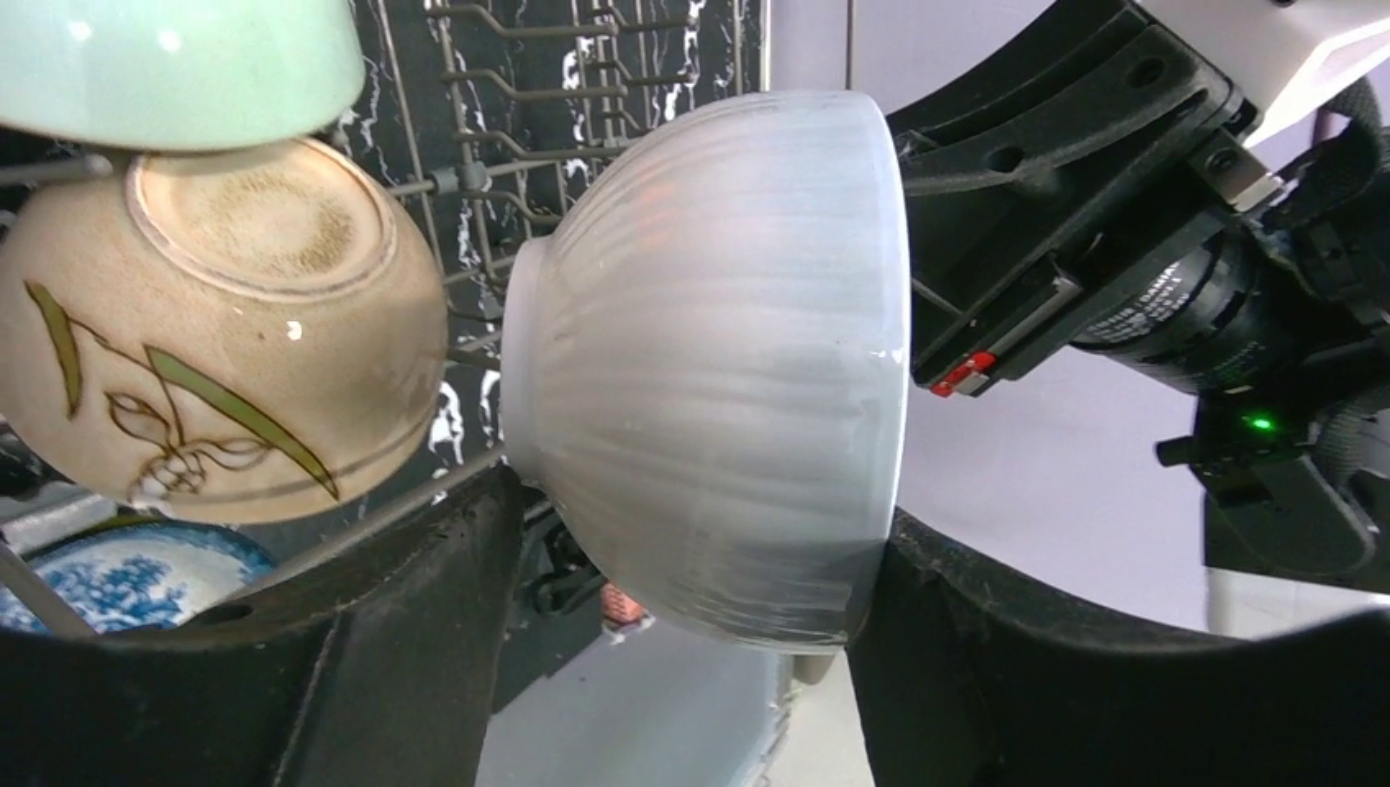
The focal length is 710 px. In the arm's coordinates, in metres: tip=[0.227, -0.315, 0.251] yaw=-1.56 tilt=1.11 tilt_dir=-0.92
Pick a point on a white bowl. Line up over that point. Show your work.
White bowl: pixel (707, 328)
Spot straight below the gripper: (389, 409)
Gap right in the image ≈ -0.028 m (measured parallel to the ground, though from here the point appears right of the landing spot)
Gap up in the image ≈ 0.041 m
Image right, in the arm's axes = (cos(yaw), sin(yaw)) = (cos(-1.56), sin(-1.56)) = (0.011, -1.000)
Image up, in the arm's axes = (-sin(yaw), cos(yaw)) = (1.000, 0.011)
Move = gap right × image right + gap up × image up = -0.028 × (0.011, -1.000) + 0.041 × (1.000, 0.011) = (0.041, 0.028) m
New position = tip + move = (0.227, -0.315) + (0.041, 0.028) = (0.268, -0.287) m
Distance to move = √(0.041² + 0.028²) = 0.050 m
Already lined up (within 0.02 m)? 0.050 ≥ 0.02, so no
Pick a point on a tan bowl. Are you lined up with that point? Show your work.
Tan bowl: pixel (223, 323)
Spot straight below the gripper: (389, 409)
Gap right in the image ≈ -0.037 m
Gap up in the image ≈ 0.030 m
Image right, in the arm's axes = (cos(yaw), sin(yaw)) = (cos(-1.56), sin(-1.56)) = (0.011, -1.000)
Image up, in the arm's axes = (-sin(yaw), cos(yaw)) = (1.000, 0.011)
Move = gap right × image right + gap up × image up = -0.037 × (0.011, -1.000) + 0.030 × (1.000, 0.011) = (0.030, 0.037) m
New position = tip + move = (0.227, -0.315) + (0.030, 0.037) = (0.257, -0.278) m
Distance to move = √(0.030² + 0.037²) = 0.048 m
Lined up (within 0.02 m)? 0.048 ≥ 0.02, so no
